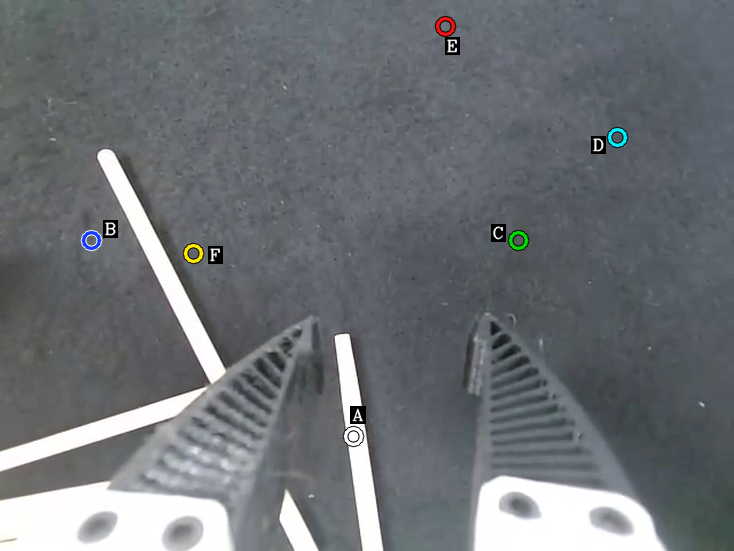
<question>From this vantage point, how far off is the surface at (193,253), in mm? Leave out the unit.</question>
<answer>182</answer>
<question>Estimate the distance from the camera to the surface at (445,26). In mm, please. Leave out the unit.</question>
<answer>182</answer>
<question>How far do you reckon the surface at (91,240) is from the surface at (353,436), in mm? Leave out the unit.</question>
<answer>117</answer>
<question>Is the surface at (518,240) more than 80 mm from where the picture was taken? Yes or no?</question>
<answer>Yes.</answer>
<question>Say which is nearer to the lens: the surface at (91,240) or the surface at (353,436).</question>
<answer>surface at (353,436)</answer>
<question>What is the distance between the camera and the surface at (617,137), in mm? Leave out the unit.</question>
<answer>166</answer>
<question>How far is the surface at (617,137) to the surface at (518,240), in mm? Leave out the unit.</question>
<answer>45</answer>
